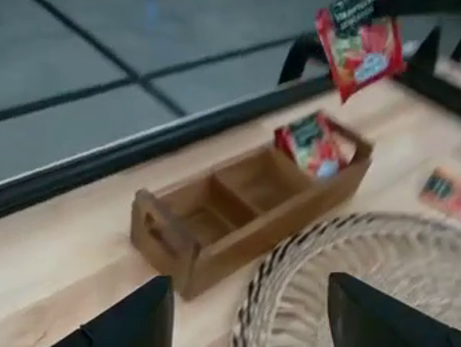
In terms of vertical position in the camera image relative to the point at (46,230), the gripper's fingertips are further down.
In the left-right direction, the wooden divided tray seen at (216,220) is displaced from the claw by 9 millimetres to the left.
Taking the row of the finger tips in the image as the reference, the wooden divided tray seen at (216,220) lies above it.
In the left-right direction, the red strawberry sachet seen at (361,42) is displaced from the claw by 105 millimetres to the right.
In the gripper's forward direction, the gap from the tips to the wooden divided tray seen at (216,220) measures 280 millimetres.
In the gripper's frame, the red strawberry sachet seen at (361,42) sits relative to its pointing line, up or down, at 72 millimetres up.
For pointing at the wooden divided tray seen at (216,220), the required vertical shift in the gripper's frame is down.
